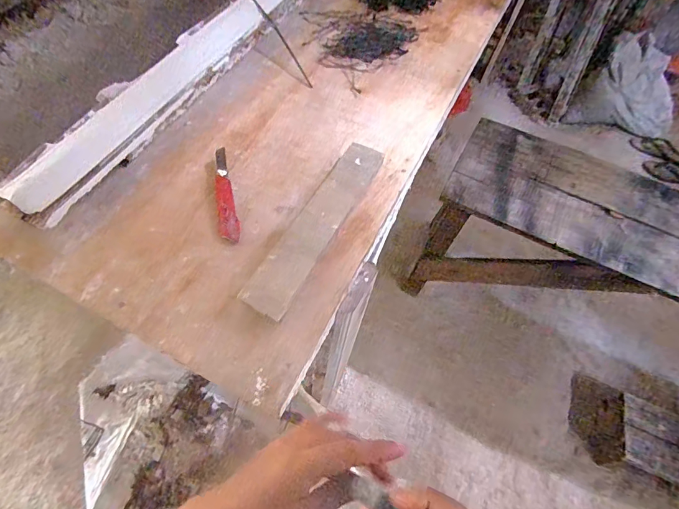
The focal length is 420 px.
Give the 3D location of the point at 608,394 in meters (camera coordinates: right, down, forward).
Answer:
(0.804, 0.423, 1.313)

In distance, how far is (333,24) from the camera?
100.7 centimetres

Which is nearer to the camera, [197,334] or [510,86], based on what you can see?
[197,334]

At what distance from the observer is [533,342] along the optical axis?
4.843 feet

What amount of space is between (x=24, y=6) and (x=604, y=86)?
2.827 meters

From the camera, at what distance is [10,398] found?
121.5 cm

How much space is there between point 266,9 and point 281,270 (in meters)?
0.697

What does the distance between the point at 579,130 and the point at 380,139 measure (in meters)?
1.689

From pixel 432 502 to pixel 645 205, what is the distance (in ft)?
4.095

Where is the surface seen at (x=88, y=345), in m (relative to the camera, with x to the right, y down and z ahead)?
(-0.817, 0.294, 1.296)

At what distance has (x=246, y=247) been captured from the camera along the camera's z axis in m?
0.653

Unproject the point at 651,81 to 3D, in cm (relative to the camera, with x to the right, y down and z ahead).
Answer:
(142.0, -79.0, 200.9)

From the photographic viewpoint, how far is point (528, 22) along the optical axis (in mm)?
2037

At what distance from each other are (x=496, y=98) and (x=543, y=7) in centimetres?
42.5

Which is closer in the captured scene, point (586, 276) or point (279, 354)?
point (279, 354)

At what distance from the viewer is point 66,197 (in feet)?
2.009

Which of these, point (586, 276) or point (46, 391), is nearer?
point (586, 276)

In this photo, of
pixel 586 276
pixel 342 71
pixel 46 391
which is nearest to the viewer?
pixel 342 71

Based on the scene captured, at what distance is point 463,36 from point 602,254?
63.2 cm

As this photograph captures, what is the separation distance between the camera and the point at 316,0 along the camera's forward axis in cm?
103.0

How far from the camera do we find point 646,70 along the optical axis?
1988 millimetres

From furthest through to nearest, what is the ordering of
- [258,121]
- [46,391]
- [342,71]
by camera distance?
[46,391] → [342,71] → [258,121]

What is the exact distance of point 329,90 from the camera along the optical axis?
888 millimetres
